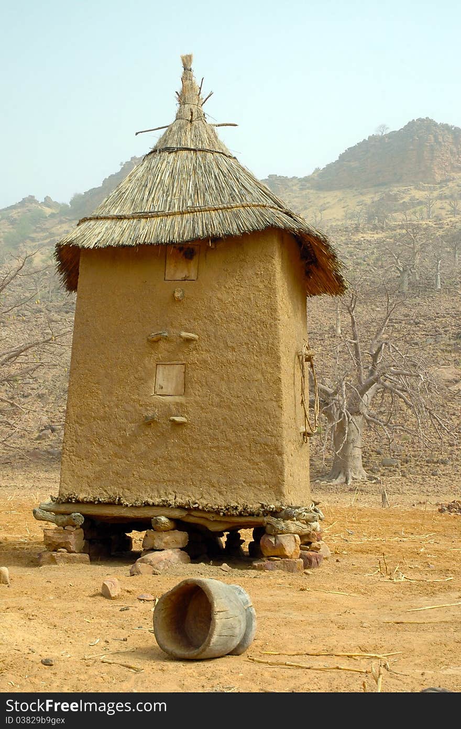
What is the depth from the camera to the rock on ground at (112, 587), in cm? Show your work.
Edges: (111, 578), (111, 599)
Real size across the view: about 17.5 cm
Apparent size = 599 - 578 = 21 px
Focal length: about 710 px
Depth = focal length * real size / apparent size = 710 * 17.5 / 21 = 591.7 cm
